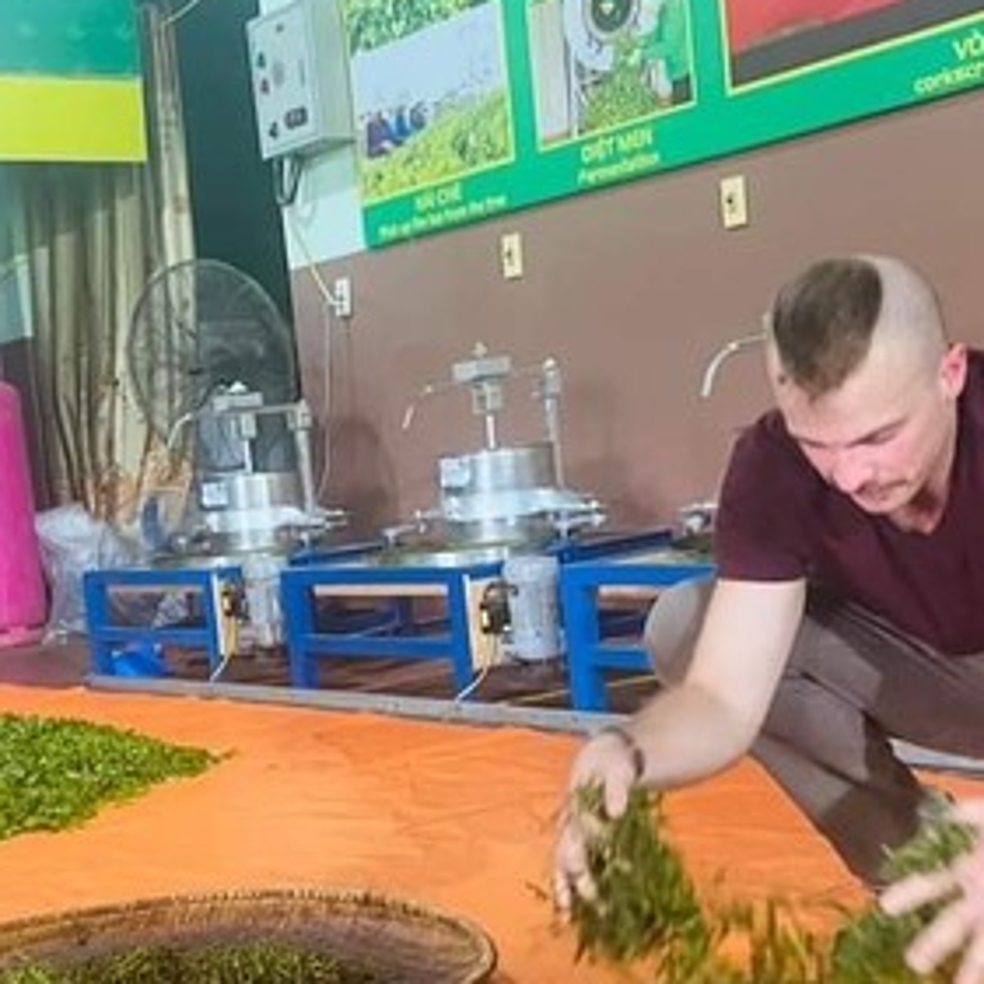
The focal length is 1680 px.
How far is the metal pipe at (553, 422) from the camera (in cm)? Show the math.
Edges: (551, 356), (553, 480)
True size ≈ 30.3 cm
Size in the image = sqrt((553 - 551)^2 + (480 - 356)^2) = 124 px
Distance = focal length * true size / size in the image = 1680 * 30.3 / 124 = 410.5 cm
